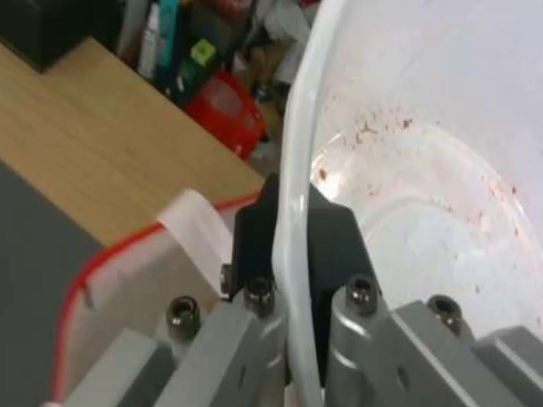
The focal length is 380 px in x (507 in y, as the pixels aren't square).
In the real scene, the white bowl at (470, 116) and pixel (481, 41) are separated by 2.9 centimeters, point to point.
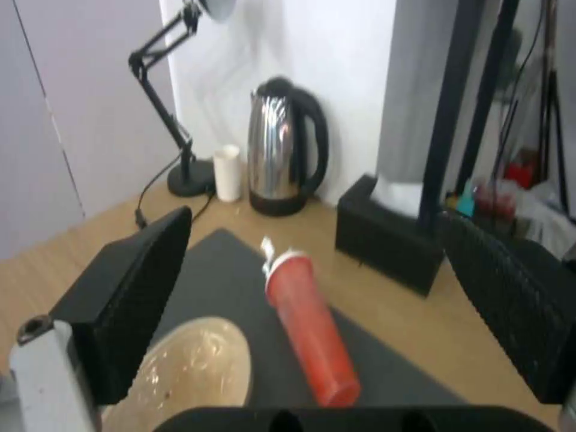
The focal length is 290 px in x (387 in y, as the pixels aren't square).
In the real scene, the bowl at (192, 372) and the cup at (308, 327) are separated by 16.2 centimeters, point to point.
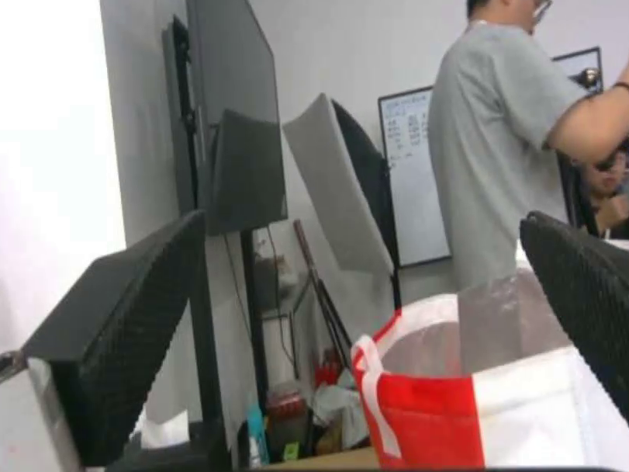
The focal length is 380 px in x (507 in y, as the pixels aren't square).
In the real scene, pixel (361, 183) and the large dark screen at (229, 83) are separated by 89.4 centimeters, point to point.
